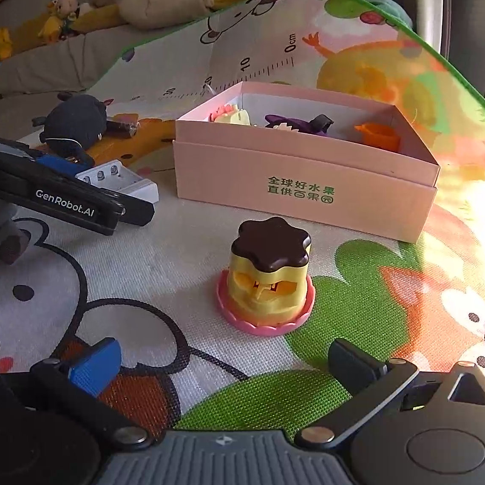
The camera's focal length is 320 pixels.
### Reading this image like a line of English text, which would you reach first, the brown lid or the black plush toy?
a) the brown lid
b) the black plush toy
b

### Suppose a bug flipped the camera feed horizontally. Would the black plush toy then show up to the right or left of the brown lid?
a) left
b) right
b

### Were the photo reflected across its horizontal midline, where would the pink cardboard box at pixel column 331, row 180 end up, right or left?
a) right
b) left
a

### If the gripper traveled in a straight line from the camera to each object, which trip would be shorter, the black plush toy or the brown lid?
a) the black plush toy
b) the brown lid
b

